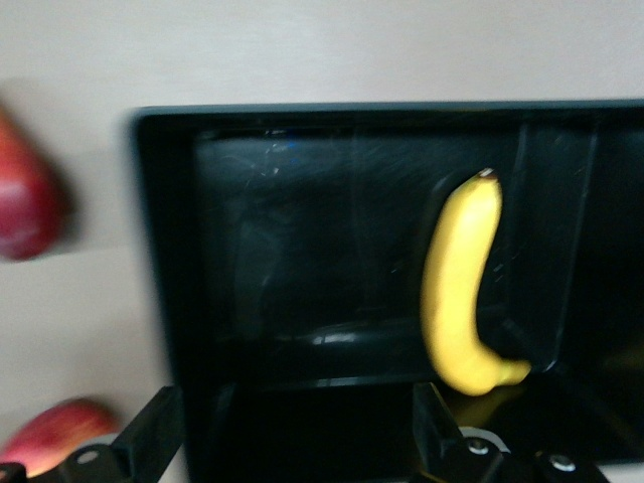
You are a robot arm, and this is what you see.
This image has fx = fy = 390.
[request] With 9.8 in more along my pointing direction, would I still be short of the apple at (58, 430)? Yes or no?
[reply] no
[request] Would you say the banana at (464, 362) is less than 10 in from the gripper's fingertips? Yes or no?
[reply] yes
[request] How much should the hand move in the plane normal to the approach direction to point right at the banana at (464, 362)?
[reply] 4.8 in right, 1.7 in down
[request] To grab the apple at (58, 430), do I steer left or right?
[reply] left
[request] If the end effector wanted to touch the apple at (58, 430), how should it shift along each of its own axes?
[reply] 7.6 in left, 3.5 in down, 4.8 in forward
